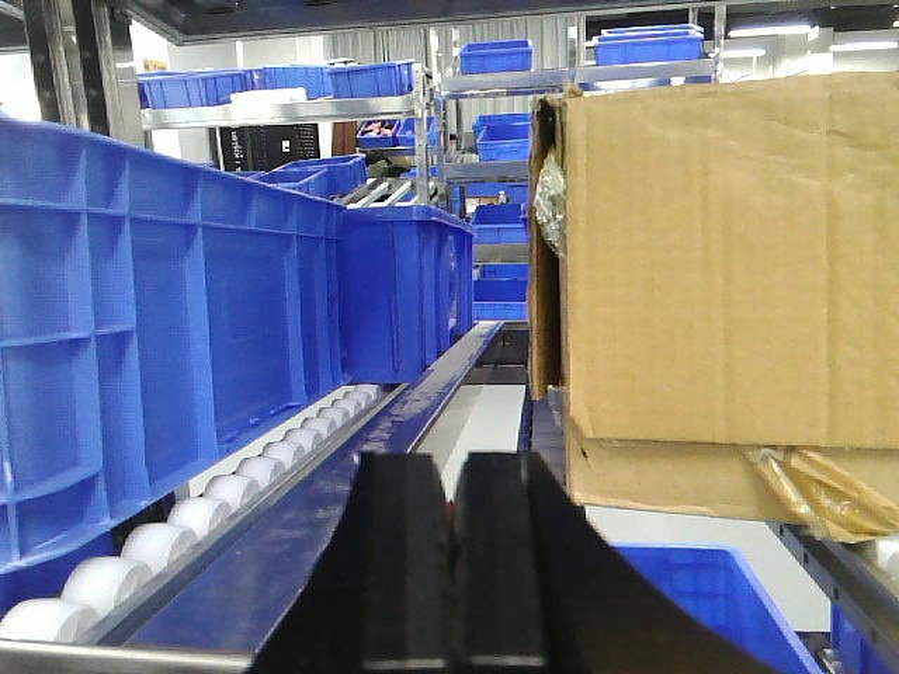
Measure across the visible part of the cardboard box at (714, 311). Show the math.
Physical span ≈ 19.5 cm
Endpoints: (714, 86), (714, 514)
Apparent span = 514 - 86 = 428 px
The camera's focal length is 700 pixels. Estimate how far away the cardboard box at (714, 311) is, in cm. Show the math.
Depth = focal length × physical span / apparent span = 700 × 19.5 / 428 = 31.9 cm
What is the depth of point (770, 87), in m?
0.307
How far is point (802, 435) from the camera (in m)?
0.304
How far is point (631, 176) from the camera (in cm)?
32.0
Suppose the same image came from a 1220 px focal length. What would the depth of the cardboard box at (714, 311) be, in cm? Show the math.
Depth = focal length × physical span / apparent span = 1220 × 19.5 / 428 = 55.6 cm
